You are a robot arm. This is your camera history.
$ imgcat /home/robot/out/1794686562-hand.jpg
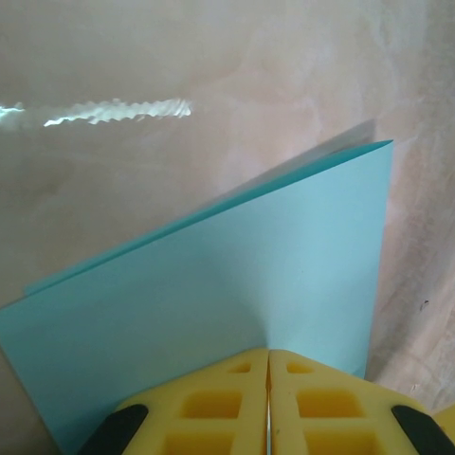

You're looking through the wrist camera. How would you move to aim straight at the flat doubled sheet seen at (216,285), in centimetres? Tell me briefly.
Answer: I'd say 1.1 cm to the left and 2.9 cm up.
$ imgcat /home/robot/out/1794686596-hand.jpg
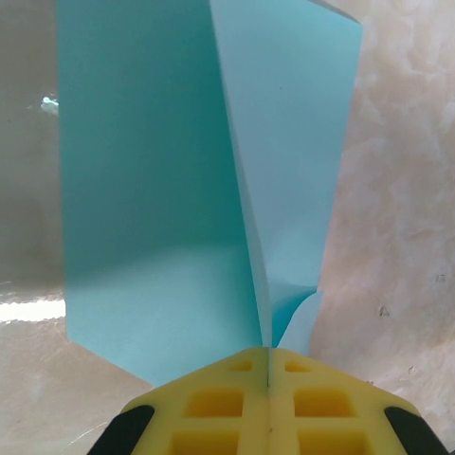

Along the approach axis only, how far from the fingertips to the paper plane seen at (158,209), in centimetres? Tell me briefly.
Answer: 2.7 cm or so.
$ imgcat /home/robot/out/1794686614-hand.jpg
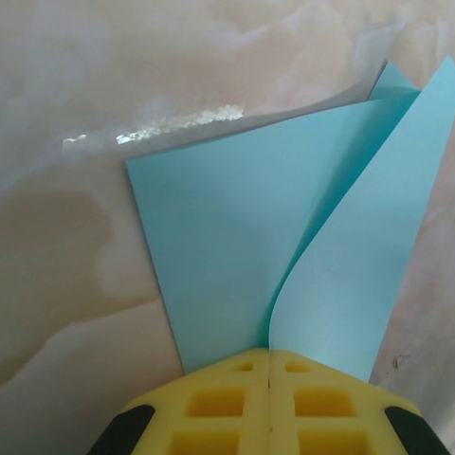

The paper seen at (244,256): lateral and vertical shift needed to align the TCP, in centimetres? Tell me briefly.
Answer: Just 0.6 cm to the left and 3.1 cm up.
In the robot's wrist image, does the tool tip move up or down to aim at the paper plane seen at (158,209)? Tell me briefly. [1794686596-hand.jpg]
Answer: Up from the camera's view.
